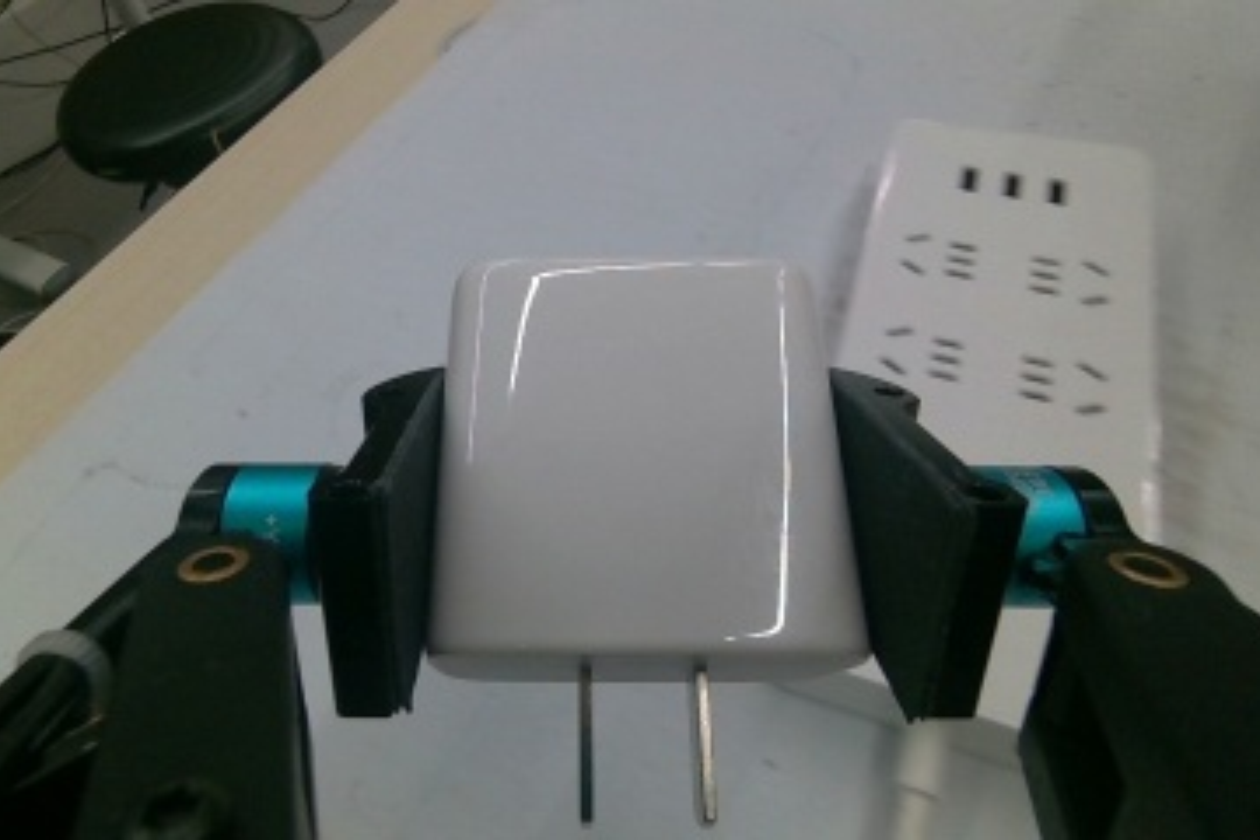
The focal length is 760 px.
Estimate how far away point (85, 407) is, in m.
0.30
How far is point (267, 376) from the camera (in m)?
0.29
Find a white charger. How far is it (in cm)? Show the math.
Position in the image: (642, 544)
Edge pixels: (439, 542), (848, 542)
Apparent size = 848 - 439 = 409 px
Real size ≈ 4.8 cm
Distance from the camera = focal length · real size / apparent size = 760 · 4.8 / 409 = 8.9 cm
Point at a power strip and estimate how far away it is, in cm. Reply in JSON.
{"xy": [1002, 292], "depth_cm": 23.9}
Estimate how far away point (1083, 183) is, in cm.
26.0
